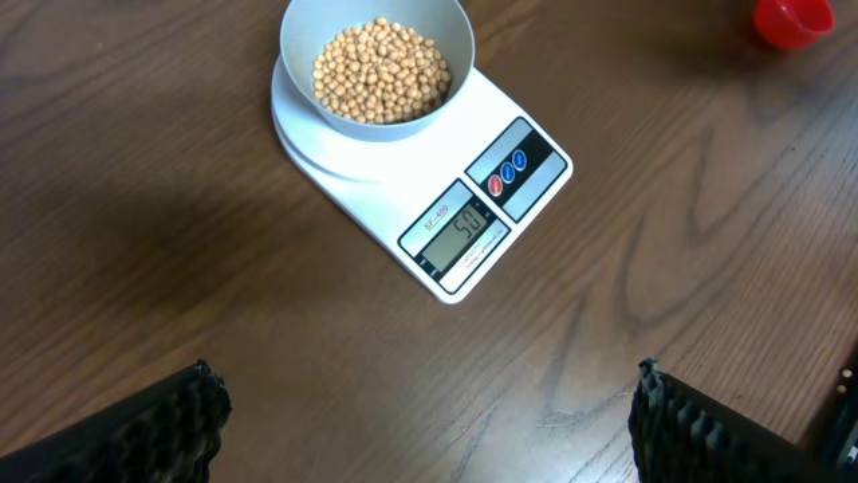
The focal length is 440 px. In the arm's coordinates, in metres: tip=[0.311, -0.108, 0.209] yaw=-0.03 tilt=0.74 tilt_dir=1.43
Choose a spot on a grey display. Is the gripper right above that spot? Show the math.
Grey display: at (461, 224)
Spot straight below the gripper: (396, 375)
Gap right in the image: about 0.043 m
Gap up in the image: about 0.105 m
Image right, in the arm's axes = (cos(yaw), sin(yaw)) = (cos(-0.03), sin(-0.03)) = (1.000, -0.030)
Image up, in the arm's axes = (-sin(yaw), cos(yaw)) = (0.030, 1.000)
Move = gap right * image right + gap up * image up = 0.043 * (1.000, -0.030) + 0.105 * (0.030, 1.000) = (0.046, 0.104) m
New position = tip + move = (0.311, -0.108) + (0.046, 0.104) = (0.357, -0.004) m
Distance to move = sqrt(0.046^2 + 0.104^2) = 0.114 m
Lined up (within 0.02 m)? 0.114 >= 0.02, so no
